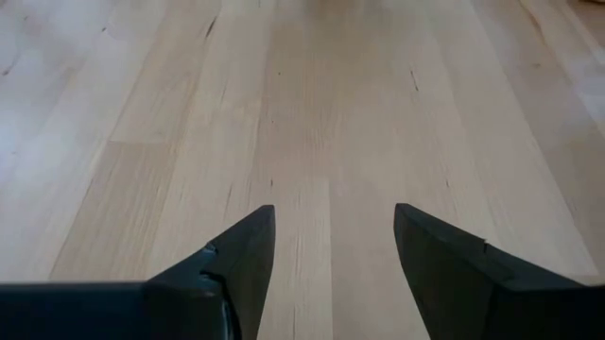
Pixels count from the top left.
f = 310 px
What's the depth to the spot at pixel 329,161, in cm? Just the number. 19.4
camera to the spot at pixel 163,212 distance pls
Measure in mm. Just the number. 172
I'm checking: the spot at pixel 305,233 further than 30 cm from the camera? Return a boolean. false
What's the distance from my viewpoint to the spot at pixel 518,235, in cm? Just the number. 17.1
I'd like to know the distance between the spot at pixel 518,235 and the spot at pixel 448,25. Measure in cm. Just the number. 19.6
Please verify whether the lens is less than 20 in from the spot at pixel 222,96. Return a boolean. true
